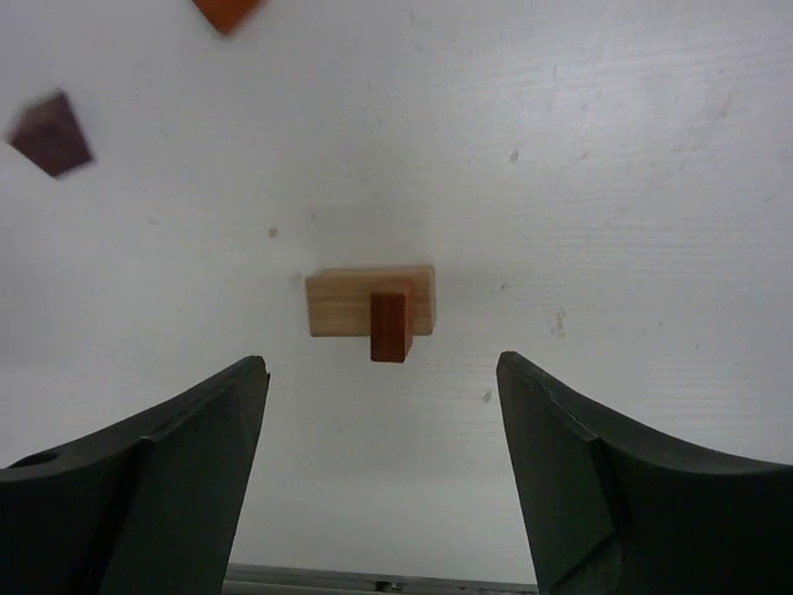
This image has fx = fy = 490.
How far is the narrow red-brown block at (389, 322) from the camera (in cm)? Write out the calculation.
True size ~ 1.7 cm
Opposite edges: (371, 322), (411, 322)
Apparent size = 411 - 371 = 40 px
Distance from the camera = focal length * true size / apparent size = 490 * 1.7 / 40 = 20.8 cm
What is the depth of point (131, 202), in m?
0.268
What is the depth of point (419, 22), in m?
0.229
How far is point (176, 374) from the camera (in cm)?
28.6
